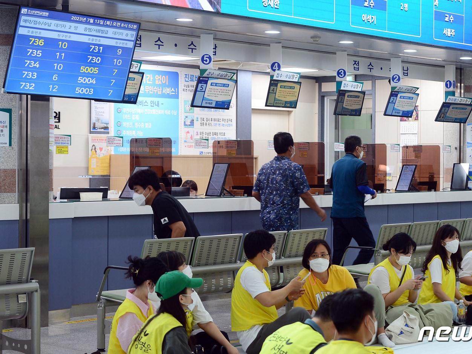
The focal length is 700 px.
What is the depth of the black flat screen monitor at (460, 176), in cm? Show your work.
Edges: (460, 163), (458, 190)
Real size: about 39.1 cm
Size in pixels = sqrt((460 - 458)^2 + (190 - 163)^2) = 27 px
Depth = focal length * real size / size in pixels = 700 * 39.1 / 27 = 1013.7 cm
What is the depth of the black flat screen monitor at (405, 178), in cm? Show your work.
Edges: (409, 164), (402, 191)
Real size: about 37.7 cm
Size in pixels = sqrt((409 - 402)^2 + (191 - 164)^2) = 28 px
Depth = focal length * real size / size in pixels = 700 * 37.7 / 28 = 942.5 cm
